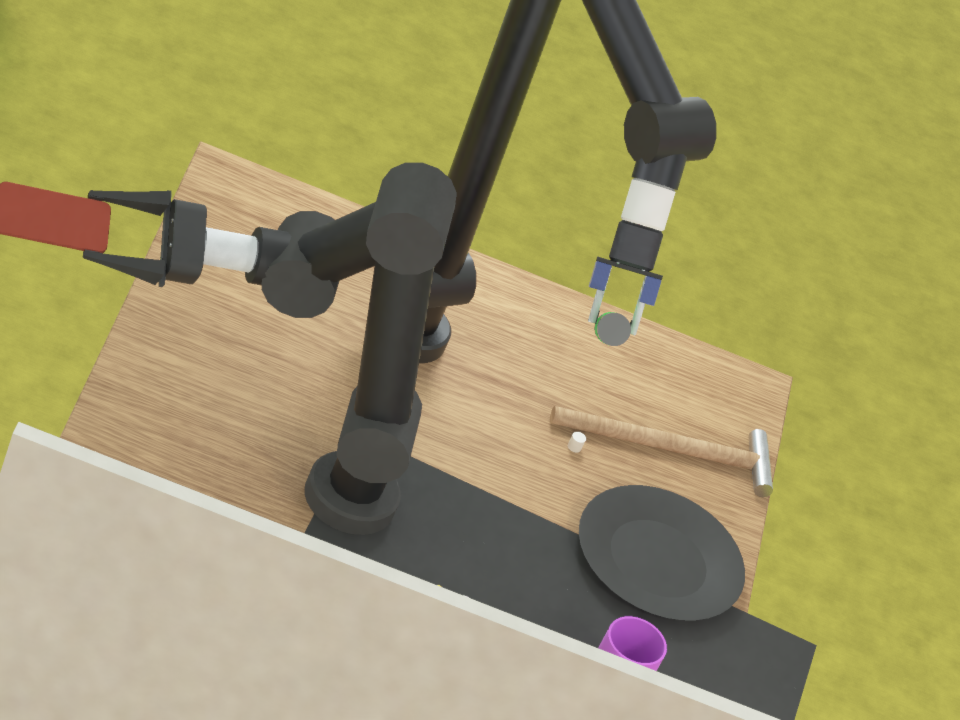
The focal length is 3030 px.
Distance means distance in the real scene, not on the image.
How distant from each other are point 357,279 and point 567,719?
110.5 centimetres

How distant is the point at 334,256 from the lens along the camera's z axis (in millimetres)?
3766

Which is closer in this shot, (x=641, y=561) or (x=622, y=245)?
(x=622, y=245)

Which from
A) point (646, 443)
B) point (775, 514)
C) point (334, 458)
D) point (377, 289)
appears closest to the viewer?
point (377, 289)

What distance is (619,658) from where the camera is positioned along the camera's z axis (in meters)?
3.347

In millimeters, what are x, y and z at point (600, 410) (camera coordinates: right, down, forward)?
(171, 72, 4303)

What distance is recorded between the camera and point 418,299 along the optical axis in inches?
147.09

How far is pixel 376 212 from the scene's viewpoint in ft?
11.982

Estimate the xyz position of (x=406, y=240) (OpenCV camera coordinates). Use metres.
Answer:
(-0.089, -0.144, 3.646)

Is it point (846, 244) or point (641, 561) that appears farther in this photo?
point (846, 244)

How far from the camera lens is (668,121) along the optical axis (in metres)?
3.785

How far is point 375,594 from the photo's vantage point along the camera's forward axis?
10.943 ft

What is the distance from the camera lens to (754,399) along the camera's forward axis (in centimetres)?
443.0

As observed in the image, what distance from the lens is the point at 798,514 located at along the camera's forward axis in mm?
5738

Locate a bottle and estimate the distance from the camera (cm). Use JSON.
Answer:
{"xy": [612, 328], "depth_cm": 379.2}

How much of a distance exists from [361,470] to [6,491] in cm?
66.6

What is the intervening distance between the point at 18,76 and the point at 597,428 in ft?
6.820

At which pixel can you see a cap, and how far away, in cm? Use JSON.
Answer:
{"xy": [576, 442], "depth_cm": 421.1}

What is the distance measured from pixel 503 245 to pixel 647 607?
2.078 meters
